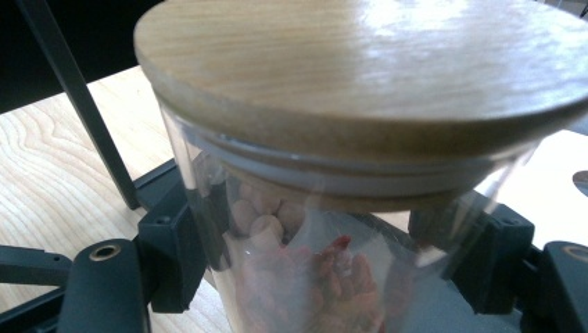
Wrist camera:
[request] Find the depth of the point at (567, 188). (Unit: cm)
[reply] That's 25.6 centimetres.
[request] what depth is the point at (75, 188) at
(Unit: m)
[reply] Close to 0.259 metres.
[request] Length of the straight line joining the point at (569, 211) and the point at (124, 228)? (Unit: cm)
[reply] Best guess: 34.6 centimetres.
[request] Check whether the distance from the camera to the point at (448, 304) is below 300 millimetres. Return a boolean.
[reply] True
